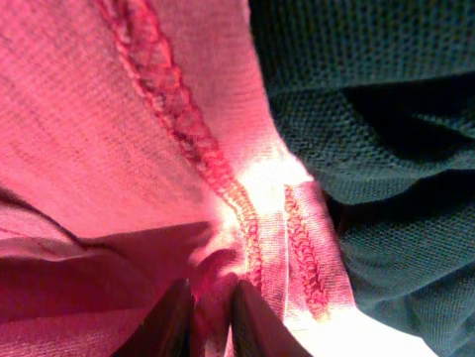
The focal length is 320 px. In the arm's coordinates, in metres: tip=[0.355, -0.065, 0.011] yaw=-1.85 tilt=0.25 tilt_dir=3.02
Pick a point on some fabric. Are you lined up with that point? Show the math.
Fabric: pixel (397, 75)
Going straight down, the gripper lands at: (210, 296)
Gap right in the picture ≈ 0.023 m
Gap up in the picture ≈ 0.071 m
Picture right, in the arm's axes = (cos(yaw), sin(yaw)) = (cos(-1.85), sin(-1.85)) = (-0.276, -0.961)
Picture up, in the arm's axes = (-sin(yaw), cos(yaw)) = (0.961, -0.276)
Move = gap right × picture right + gap up × picture up = 0.023 × (-0.276, -0.961) + 0.071 × (0.961, -0.276) = (0.062, -0.042) m
Goal = tip + move = (0.355, -0.065) + (0.062, -0.042) = (0.417, -0.107) m
Distance to move = √(0.062² + (-0.042)²) = 0.075 m
Lined up (within 0.02 m)? 0.075 ≥ 0.02, so no
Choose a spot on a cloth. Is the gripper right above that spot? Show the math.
Cloth: pixel (102, 178)
Going straight down, the gripper lands at: (210, 296)
Gap right in the picture ≈ -0.021 m
Gap up in the picture ≈ 0.047 m
Picture right, in the arm's axes = (cos(yaw), sin(yaw)) = (cos(-1.85), sin(-1.85)) = (-0.276, -0.961)
Picture up, in the arm's axes = (-sin(yaw), cos(yaw)) = (0.961, -0.276)
Move = gap right × picture right + gap up × picture up = -0.021 × (-0.276, -0.961) + 0.047 × (0.961, -0.276) = (0.051, 0.007) m
Goal = tip + move = (0.355, -0.065) + (0.051, 0.007) = (0.406, -0.058) m
Distance to move = √(0.051² + 0.007²) = 0.051 m
Lined up (within 0.02 m)? 0.051 ≥ 0.02, so no
